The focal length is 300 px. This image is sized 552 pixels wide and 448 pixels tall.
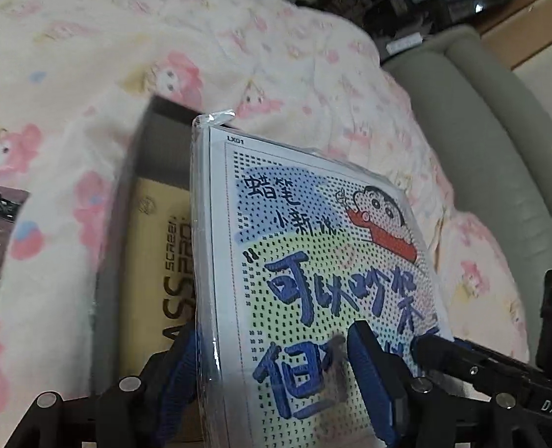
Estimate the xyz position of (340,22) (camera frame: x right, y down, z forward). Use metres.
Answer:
(0.236, -0.750, 0.917)

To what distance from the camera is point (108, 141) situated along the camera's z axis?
0.793 feet

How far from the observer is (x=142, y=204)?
233 mm

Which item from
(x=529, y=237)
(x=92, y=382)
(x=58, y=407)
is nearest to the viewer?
(x=58, y=407)

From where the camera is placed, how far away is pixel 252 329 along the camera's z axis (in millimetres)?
113

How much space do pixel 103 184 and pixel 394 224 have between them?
8.97 inches

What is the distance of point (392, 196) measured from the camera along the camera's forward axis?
0.216 metres

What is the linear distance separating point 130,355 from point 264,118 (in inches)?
13.11

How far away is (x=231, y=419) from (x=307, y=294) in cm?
6.4

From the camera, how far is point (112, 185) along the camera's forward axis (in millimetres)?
225

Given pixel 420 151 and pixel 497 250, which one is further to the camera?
pixel 420 151

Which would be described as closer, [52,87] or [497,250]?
[52,87]

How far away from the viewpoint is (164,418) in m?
0.067

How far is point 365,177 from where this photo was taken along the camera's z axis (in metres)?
0.206

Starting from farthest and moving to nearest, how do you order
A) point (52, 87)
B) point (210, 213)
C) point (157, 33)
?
point (157, 33), point (52, 87), point (210, 213)

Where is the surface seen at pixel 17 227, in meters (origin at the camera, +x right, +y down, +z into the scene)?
(-0.195, -0.003, 0.167)

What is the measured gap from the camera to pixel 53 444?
44 millimetres

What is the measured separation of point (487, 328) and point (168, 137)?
0.580 m

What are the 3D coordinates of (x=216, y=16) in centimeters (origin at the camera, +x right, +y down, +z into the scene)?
(-12.0, -43.4, 51.0)

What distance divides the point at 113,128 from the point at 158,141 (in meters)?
0.074

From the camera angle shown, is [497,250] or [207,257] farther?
[497,250]

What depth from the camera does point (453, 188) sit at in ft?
2.789

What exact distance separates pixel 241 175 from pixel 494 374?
16.8cm
